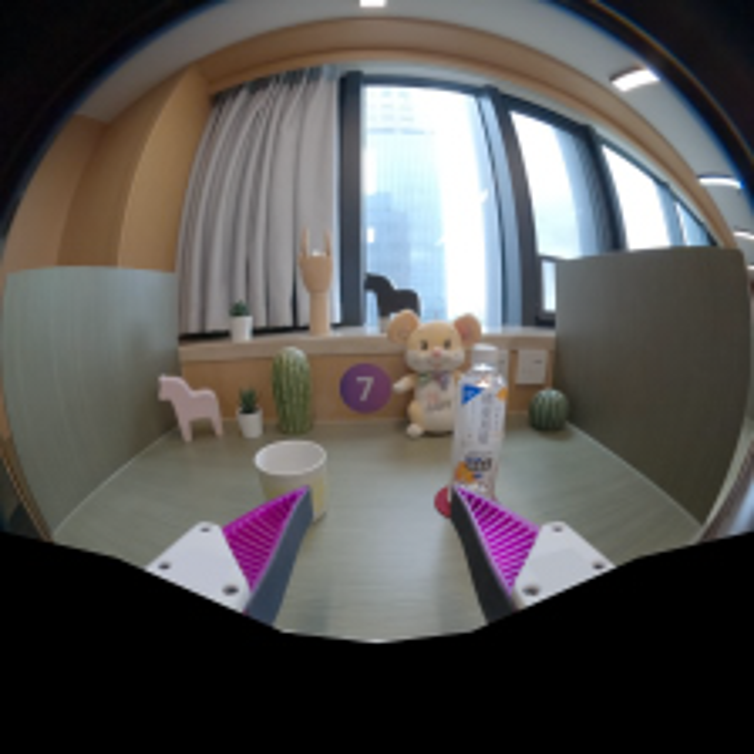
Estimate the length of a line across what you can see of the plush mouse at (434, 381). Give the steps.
True span: about 21.9 cm
Edges: (434, 324), (434, 432)
Apparent span = 432 - 324 = 108 px
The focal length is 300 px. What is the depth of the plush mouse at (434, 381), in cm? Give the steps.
Depth = focal length * true span / apparent span = 300 * 21.9 / 108 = 60.8 cm
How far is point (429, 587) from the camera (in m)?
0.235
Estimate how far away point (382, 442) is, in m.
0.587
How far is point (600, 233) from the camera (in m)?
1.194
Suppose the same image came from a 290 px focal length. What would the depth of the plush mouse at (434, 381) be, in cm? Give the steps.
Depth = focal length * true span / apparent span = 290 * 21.9 / 108 = 58.8 cm
